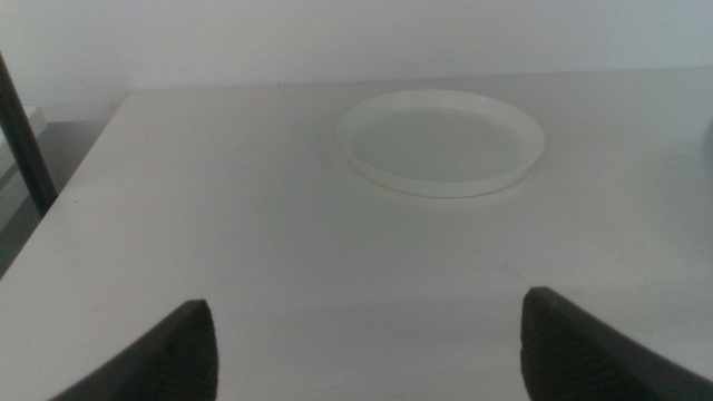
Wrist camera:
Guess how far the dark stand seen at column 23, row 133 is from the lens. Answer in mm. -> ~379 mm.
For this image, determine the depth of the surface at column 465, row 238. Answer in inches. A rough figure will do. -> ~14 in.
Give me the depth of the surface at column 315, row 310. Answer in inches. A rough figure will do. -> ~12 in.
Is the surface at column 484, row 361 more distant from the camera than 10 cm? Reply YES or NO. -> YES.
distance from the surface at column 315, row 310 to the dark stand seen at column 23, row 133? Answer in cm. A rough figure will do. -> ~26 cm.
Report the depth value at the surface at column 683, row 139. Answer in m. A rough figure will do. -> ~0.48 m.
